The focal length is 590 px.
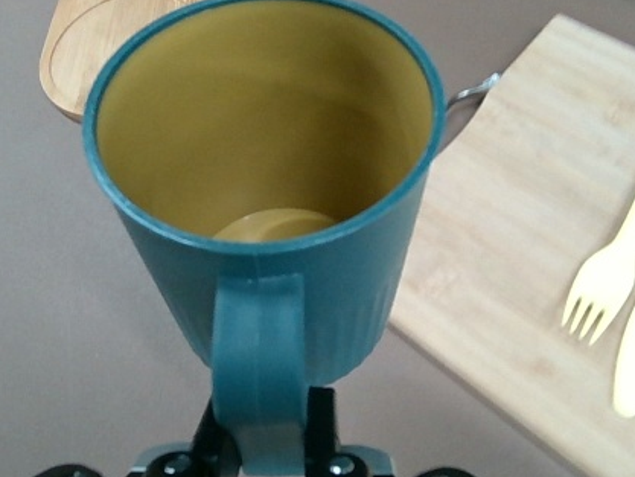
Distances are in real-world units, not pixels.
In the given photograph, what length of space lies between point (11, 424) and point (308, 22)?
0.302 metres

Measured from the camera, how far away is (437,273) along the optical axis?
0.329 metres

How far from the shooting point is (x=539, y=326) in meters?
0.309

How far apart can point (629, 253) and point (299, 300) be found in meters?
0.260

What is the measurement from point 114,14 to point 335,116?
36.9 cm

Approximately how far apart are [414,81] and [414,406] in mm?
221

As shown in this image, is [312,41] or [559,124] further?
[559,124]

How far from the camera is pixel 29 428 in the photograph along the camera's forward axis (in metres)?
0.335

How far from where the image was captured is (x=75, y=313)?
0.364 metres

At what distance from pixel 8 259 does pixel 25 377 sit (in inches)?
3.30

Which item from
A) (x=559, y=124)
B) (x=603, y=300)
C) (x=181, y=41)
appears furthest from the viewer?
(x=559, y=124)

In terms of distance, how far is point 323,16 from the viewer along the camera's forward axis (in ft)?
0.491

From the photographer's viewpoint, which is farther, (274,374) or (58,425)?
(58,425)

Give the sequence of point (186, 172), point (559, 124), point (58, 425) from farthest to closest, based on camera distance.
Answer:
point (559, 124), point (58, 425), point (186, 172)

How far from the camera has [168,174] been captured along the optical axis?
0.555 feet

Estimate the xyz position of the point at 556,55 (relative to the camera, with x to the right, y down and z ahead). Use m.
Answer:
(0.156, -0.119, 0.382)

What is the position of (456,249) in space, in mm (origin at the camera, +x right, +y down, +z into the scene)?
(78, 6, 334)

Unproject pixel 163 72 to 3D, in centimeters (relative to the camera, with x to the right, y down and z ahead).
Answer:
(-4.0, -4.3, 15.0)

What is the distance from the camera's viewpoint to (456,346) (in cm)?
31.1

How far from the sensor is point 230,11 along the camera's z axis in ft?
0.495

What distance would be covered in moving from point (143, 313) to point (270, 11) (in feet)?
0.820

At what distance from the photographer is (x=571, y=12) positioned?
0.417 metres

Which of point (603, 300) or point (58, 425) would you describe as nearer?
point (603, 300)
